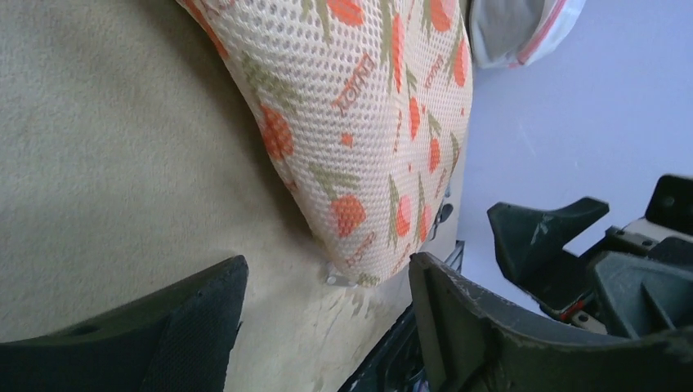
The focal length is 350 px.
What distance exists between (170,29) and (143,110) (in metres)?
0.027

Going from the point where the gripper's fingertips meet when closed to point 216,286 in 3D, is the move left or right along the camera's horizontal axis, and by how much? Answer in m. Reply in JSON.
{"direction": "left", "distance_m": 0.035}

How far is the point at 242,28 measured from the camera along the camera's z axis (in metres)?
0.082

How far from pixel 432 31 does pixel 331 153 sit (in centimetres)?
10.6

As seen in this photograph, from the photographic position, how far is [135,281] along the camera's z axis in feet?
0.356

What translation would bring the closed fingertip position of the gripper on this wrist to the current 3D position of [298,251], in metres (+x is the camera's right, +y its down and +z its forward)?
(-0.021, 0.003, 0.039)

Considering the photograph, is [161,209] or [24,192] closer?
[24,192]

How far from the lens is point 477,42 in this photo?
0.470 m

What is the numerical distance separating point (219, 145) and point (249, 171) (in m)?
0.019

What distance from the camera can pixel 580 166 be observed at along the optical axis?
1.818 feet

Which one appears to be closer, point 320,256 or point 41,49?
point 41,49

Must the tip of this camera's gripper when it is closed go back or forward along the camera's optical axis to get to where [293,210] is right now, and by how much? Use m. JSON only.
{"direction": "forward", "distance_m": 0.030}

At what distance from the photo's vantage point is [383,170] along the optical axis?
14.8 centimetres

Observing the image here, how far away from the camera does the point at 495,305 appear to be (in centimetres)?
9.3

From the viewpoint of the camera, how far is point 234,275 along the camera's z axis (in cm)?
12.7

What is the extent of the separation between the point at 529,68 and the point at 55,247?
2.103 ft

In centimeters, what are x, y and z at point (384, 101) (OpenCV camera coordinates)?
(1.2, -3.6, 12.9)

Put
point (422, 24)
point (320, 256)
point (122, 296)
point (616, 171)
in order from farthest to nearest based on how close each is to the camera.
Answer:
1. point (616, 171)
2. point (320, 256)
3. point (422, 24)
4. point (122, 296)

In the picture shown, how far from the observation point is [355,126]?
0.400ft

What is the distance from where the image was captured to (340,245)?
0.497ft

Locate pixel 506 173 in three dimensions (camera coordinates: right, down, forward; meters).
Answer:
(0.267, -0.045, 0.605)

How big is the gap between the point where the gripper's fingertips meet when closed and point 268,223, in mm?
36

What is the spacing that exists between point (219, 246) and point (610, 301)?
0.190 meters

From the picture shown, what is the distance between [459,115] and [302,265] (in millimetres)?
143

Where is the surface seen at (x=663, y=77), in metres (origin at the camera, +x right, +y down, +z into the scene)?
(0.443, -0.174, 0.493)

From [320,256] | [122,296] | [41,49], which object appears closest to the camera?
[41,49]

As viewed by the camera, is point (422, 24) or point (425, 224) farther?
point (425, 224)
